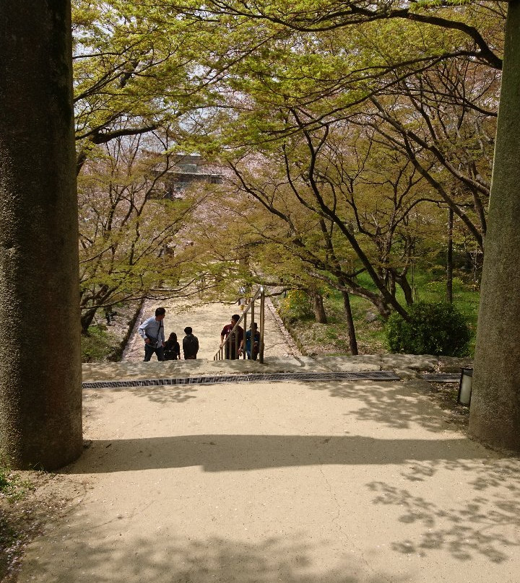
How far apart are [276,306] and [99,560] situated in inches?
637

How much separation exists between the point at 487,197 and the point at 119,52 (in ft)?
22.5

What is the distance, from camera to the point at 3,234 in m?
2.85

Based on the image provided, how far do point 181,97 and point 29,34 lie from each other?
2.62 meters

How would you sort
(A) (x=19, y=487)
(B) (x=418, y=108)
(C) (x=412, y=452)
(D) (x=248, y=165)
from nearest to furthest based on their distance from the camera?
1. (A) (x=19, y=487)
2. (C) (x=412, y=452)
3. (B) (x=418, y=108)
4. (D) (x=248, y=165)

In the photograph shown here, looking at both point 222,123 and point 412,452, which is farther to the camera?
point 222,123

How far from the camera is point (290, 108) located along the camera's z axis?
16.9 ft

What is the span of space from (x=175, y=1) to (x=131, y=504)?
4.25 metres

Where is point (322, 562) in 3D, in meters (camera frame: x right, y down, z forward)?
(0.34, 1.48, 2.39)

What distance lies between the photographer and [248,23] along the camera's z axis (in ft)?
13.8

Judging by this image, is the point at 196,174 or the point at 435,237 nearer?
the point at 435,237

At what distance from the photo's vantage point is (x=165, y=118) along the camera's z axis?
6.52m

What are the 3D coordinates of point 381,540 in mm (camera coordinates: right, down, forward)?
(712, 1461, 2562)

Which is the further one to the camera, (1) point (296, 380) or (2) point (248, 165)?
(2) point (248, 165)

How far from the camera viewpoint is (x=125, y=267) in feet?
25.8

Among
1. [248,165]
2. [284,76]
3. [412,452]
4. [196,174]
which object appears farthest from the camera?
[196,174]

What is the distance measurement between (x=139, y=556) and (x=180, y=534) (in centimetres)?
27

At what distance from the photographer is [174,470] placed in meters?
3.26

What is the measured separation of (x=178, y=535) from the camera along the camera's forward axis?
8.46ft

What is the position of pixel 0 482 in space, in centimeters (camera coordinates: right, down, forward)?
(-168, 124, 283)

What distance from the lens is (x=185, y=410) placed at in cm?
441

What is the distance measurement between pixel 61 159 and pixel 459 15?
593 centimetres

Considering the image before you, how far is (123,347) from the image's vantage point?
44.8ft
